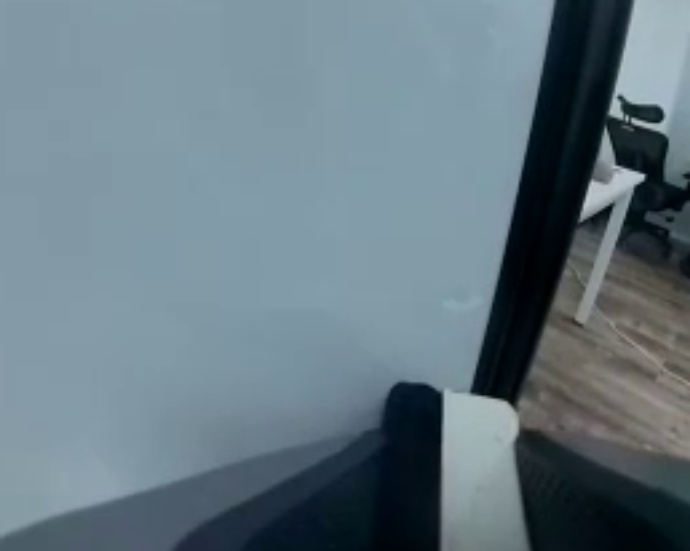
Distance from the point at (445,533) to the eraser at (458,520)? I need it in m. approx. 0.005 m
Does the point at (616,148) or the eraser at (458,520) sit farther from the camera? the point at (616,148)
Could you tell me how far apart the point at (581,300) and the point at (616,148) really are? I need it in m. approx. 1.200 m
